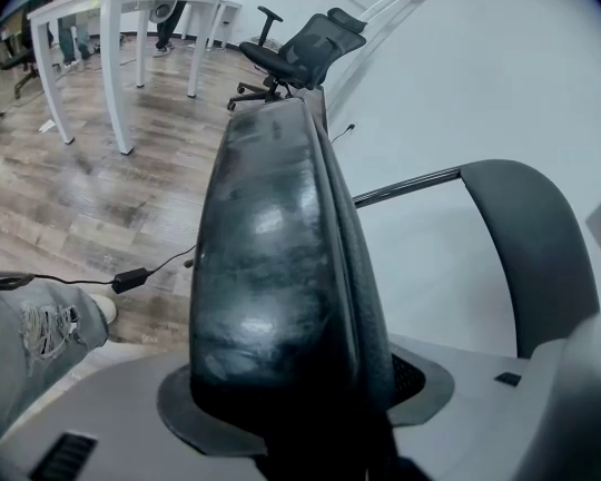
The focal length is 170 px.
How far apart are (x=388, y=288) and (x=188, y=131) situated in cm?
127.2

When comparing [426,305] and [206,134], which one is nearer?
[426,305]

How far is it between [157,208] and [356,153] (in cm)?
103.4

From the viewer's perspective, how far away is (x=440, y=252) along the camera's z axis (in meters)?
0.386

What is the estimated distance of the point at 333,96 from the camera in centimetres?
151.8

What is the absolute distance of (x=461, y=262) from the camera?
32.5cm

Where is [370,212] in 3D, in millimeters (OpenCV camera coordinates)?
(298, -125, 686)

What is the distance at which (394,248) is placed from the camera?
53.2cm

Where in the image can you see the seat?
(275, 247)

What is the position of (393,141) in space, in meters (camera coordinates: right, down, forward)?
(0.412, -0.452, 0.642)

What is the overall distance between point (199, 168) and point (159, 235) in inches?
15.45

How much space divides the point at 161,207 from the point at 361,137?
1.081 m

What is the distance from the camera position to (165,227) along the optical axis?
0.579 metres

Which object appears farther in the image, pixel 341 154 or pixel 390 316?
pixel 341 154

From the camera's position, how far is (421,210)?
18.55 inches

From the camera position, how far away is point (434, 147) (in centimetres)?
45.1

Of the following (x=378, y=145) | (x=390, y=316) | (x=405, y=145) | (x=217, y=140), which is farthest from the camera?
(x=217, y=140)

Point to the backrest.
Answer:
(542, 247)

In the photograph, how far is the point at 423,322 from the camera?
37.1 cm
